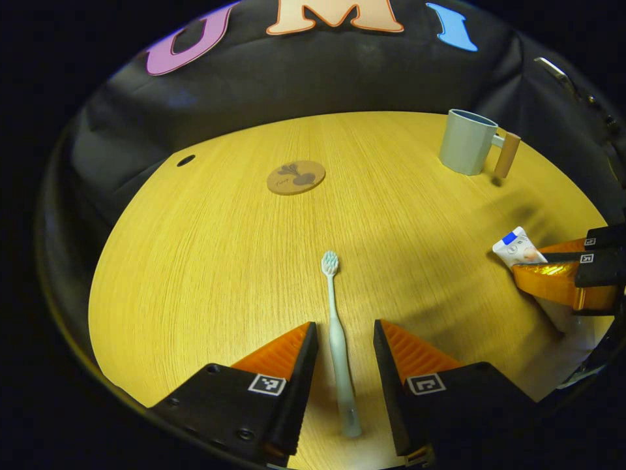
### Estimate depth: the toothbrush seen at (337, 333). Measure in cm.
about 12.6 centimeters

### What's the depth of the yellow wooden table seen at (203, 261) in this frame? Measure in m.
about 0.198 meters

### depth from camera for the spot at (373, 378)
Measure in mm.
about 103 millimeters

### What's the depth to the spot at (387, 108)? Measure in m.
about 0.437 meters

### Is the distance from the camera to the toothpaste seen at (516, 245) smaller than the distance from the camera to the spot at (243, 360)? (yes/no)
no

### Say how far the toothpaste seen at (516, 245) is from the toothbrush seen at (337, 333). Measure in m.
about 0.169 meters

